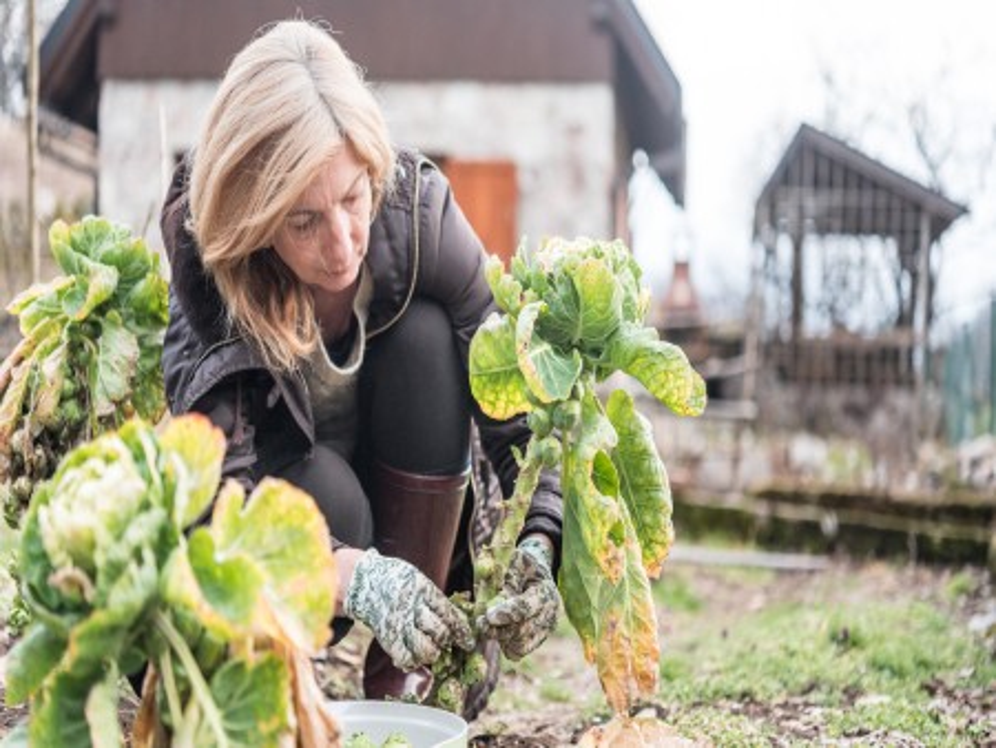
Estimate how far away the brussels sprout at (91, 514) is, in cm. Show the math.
Endpoints: (117, 435), (53, 567)
True span ≈ 15.5 cm
Span in the image = √((117 − 53)² + (567 − 435)²) = 147 px
Focal length ≈ 1330 px
Depth = focal length × true span / span in the image = 1330 × 15.5 / 147 = 140.2 cm
